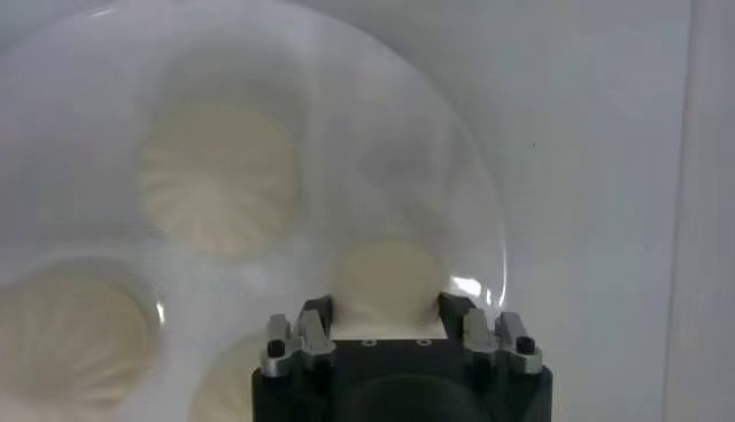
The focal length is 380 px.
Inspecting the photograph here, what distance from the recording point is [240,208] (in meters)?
0.213

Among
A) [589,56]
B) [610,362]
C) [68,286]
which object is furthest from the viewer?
[610,362]

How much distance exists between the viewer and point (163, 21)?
0.580ft

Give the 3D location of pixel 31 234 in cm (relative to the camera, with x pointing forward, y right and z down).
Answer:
(18.3, -16.6, 0.8)

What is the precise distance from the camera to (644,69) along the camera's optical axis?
294 millimetres

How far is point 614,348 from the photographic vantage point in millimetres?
315

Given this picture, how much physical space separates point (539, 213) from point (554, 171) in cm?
3.3

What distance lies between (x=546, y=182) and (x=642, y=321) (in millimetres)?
161

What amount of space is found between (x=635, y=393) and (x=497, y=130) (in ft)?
0.879

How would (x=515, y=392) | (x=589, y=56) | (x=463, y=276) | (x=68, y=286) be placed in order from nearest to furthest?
1. (x=515, y=392)
2. (x=68, y=286)
3. (x=463, y=276)
4. (x=589, y=56)

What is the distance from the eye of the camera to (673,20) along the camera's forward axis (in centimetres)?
29.6

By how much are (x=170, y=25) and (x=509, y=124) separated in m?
0.213

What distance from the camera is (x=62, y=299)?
191 mm

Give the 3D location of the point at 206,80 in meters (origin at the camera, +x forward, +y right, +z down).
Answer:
(0.195, -0.085, -0.071)

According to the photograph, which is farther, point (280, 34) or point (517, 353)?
point (280, 34)

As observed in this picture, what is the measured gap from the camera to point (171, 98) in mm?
192

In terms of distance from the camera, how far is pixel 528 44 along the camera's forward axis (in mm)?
263

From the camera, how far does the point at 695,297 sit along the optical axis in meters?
0.315

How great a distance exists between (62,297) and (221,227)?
84mm

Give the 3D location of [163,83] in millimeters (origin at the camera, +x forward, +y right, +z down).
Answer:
(188, -104, -68)

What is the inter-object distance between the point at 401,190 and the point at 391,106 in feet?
0.168

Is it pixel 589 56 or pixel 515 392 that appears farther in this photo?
pixel 589 56

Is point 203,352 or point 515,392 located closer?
point 515,392
